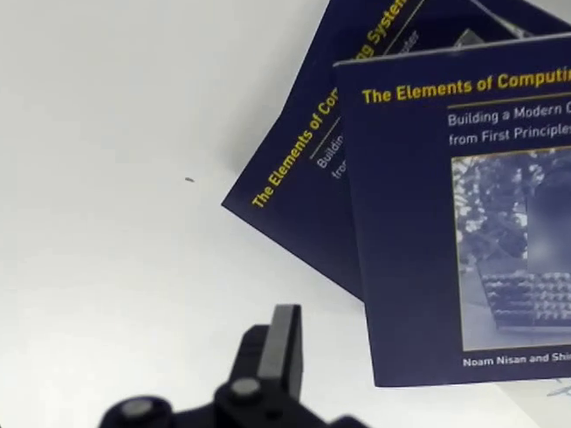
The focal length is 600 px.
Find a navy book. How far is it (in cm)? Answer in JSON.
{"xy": [517, 134], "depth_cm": 35.6}
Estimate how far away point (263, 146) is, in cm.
39.3
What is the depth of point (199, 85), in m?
0.420
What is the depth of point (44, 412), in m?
0.545
